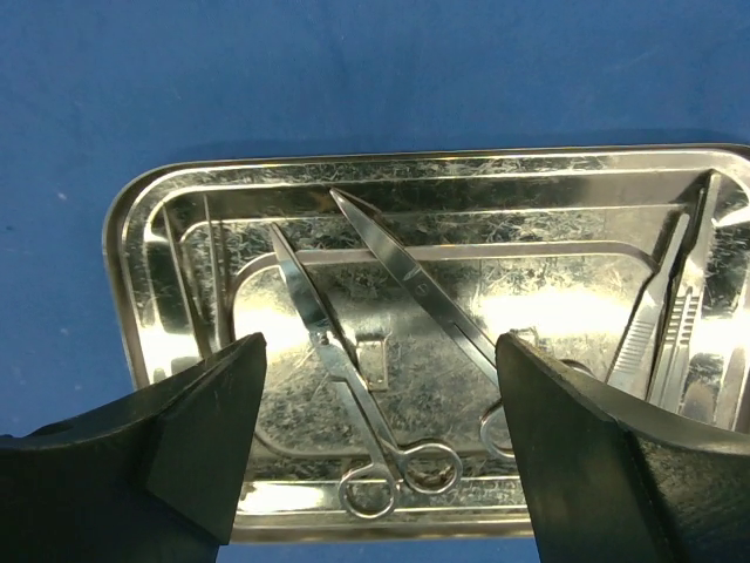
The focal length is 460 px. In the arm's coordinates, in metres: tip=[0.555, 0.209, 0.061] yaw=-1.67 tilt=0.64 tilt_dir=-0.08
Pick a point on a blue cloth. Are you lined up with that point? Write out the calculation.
Blue cloth: pixel (118, 88)
Going straight down, the gripper lands at: (382, 317)
Gap right in the image ≈ -0.089 m
Gap up in the image ≈ 0.082 m
Image right, in the arm's axes = (cos(yaw), sin(yaw)) = (cos(-1.67), sin(-1.67)) = (-0.099, -0.995)
Image up, in the arm's axes = (-sin(yaw), cos(yaw)) = (0.995, -0.099)
Move = gap right · image right + gap up · image up = -0.089 · (-0.099, -0.995) + 0.082 · (0.995, -0.099) = (0.090, 0.080) m
Target = tip + move = (0.555, 0.209) + (0.090, 0.080) = (0.645, 0.289) m
Distance to move = √(0.090² + 0.080²) = 0.120 m
Lined up (within 0.02 m)? 0.120 ≥ 0.02, so no
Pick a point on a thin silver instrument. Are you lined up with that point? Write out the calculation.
Thin silver instrument: pixel (340, 360)
Going straight down, the gripper lands at: (382, 317)
Gap right in the image ≈ -0.016 m
Gap up in the image ≈ -0.019 m
Image right, in the arm's axes = (cos(yaw), sin(yaw)) = (cos(-1.67), sin(-1.67)) = (-0.099, -0.995)
Image up, in the arm's axes = (-sin(yaw), cos(yaw)) = (0.995, -0.099)
Move = gap right · image right + gap up · image up = -0.016 · (-0.099, -0.995) + (-0.019) · (0.995, -0.099) = (-0.017, 0.018) m
Target = tip + move = (0.555, 0.209) + (-0.017, 0.018) = (0.538, 0.227) m
Distance to move = √((-0.017)² + 0.018²) = 0.025 m
Lined up (within 0.02 m)? 0.025 ≥ 0.02, so no
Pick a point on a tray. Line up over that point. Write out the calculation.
Tray: pixel (540, 239)
Going straight down, the gripper lands at: (382, 317)
Gap right in the image ≈ 0.058 m
Gap up in the image ≈ 0.030 m
Image right, in the arm's axes = (cos(yaw), sin(yaw)) = (cos(-1.67), sin(-1.67)) = (-0.099, -0.995)
Image up, in the arm's axes = (-sin(yaw), cos(yaw)) = (0.995, -0.099)
Move = gap right · image right + gap up · image up = 0.058 · (-0.099, -0.995) + 0.030 · (0.995, -0.099) = (0.024, -0.061) m
Target = tip + move = (0.555, 0.209) + (0.024, -0.061) = (0.579, 0.148) m
Distance to move = √(0.024² + (-0.061)²) = 0.066 m
Lined up to begin with (within 0.02 m)? 0.066 ≥ 0.02, so no
